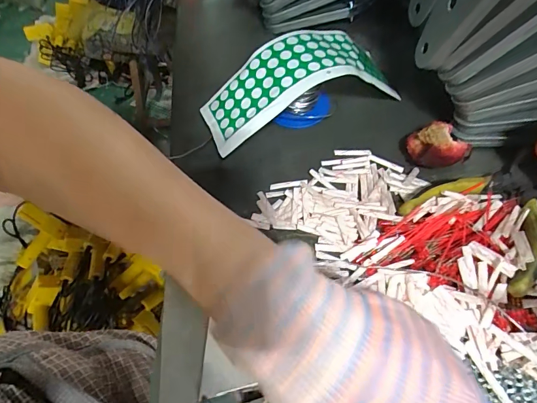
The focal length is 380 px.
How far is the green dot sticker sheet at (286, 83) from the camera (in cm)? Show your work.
Edges: (200, 113), (371, 56)
Actual size ≈ 16.4 cm
Apparent size = √((371 − 200)² + (113 − 56)²) = 180 px
Distance = focal length × actual size / apparent size = 380 × 16.4 / 180 = 34.6 cm
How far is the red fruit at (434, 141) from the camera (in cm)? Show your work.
Edges: (405, 147), (471, 147)
Actual size ≈ 5.6 cm
Apparent size = 471 − 405 = 66 px
Distance = focal length × actual size / apparent size = 380 × 5.6 / 66 = 32.2 cm
